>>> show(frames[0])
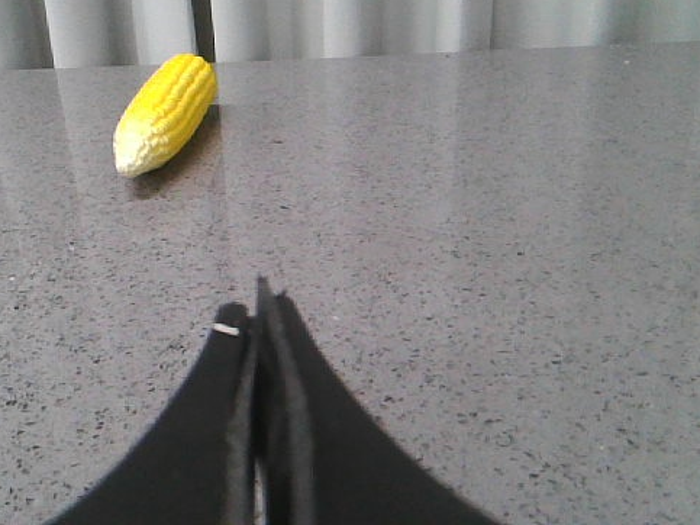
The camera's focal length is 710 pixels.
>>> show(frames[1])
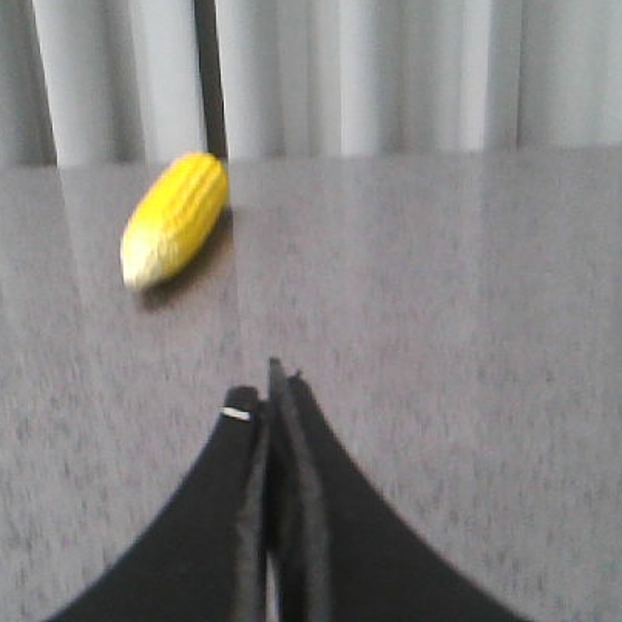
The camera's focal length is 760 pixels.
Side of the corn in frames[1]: left.
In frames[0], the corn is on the left.
